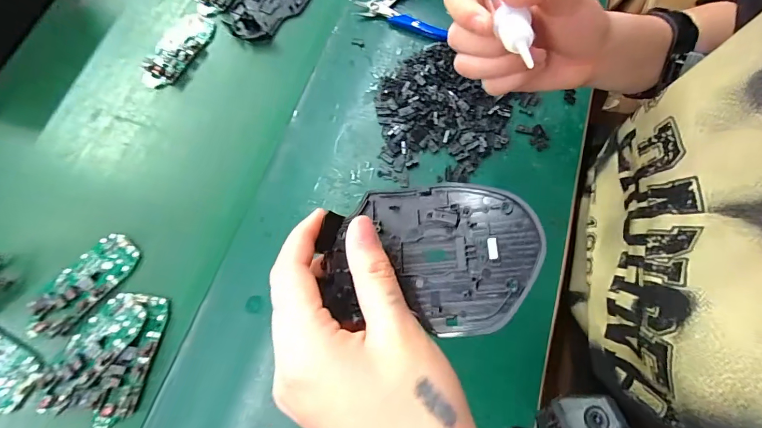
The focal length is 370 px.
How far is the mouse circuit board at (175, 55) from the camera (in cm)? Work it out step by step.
Edge pixels: (205, 16), (148, 87)
Actual span ≈ 10.3 cm
Apparent span = √((205 − 148)² + (87 − 16)²) = 91 px
Distance from the camera = focal length × actual span / apparent span = 370 × 10.3 / 91 = 41.9 cm
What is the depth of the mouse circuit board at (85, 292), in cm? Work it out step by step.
Edge pixels: (29, 335), (131, 239)
Actual span ≈ 12.4 cm
Apparent span = √((131 − 29)² + (335 − 239)²) = 140 px
Distance from the camera = focal length × actual span / apparent span = 370 × 12.4 / 140 = 32.8 cm
